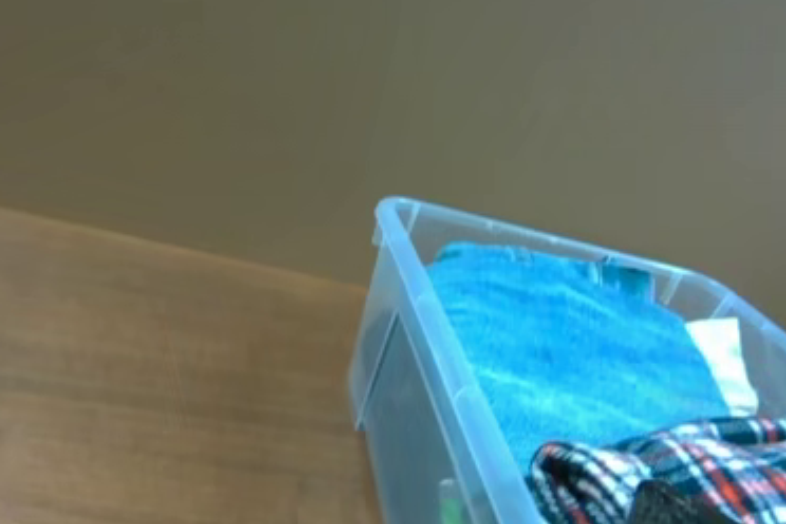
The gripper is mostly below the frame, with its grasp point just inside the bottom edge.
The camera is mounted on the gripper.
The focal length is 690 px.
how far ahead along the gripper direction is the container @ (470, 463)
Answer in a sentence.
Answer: The approach depth from the fingertips to the container @ (470, 463) is about 12.5 centimeters.
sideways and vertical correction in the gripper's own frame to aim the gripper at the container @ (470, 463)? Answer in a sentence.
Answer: It's 6.3 centimeters to the right and 10.2 centimeters down in the gripper's frame.
